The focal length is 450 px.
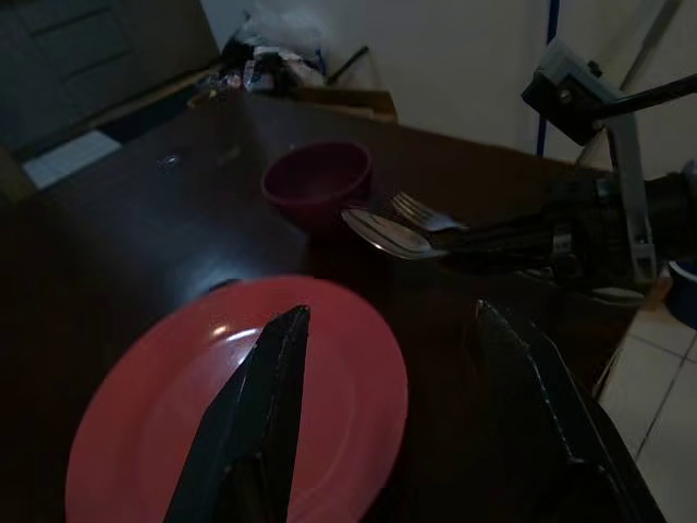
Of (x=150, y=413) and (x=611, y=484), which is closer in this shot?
(x=611, y=484)

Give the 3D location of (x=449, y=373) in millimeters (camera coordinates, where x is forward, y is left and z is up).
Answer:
(265, -58, -68)

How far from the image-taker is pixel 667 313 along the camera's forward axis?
101.3 centimetres

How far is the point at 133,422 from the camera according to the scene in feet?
0.895

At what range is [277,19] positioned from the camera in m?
1.459

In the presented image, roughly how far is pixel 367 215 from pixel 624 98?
17.2cm

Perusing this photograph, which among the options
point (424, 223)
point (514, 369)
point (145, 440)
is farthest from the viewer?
point (424, 223)

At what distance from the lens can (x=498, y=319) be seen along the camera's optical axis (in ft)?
0.320

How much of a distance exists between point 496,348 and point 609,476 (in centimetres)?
3.5

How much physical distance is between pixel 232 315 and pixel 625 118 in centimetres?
26.6

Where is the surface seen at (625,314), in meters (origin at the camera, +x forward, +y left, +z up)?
(0.266, -0.165, -0.033)

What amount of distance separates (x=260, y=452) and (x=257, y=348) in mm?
23

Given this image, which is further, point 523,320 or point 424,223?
point 424,223

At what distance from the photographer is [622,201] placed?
0.209 meters

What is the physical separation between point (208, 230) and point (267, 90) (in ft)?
3.644

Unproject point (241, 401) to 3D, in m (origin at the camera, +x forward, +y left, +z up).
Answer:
(0.072, 0.018, -0.023)

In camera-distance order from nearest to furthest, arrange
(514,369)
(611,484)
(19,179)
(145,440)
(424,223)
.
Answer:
1. (611,484)
2. (514,369)
3. (145,440)
4. (424,223)
5. (19,179)

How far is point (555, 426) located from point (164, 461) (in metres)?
0.250

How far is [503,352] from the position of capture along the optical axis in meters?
0.092

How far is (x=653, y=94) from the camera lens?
7.02 inches

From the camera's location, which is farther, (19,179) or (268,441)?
(19,179)

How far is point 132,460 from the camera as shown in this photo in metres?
0.255

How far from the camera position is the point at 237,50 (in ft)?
4.848
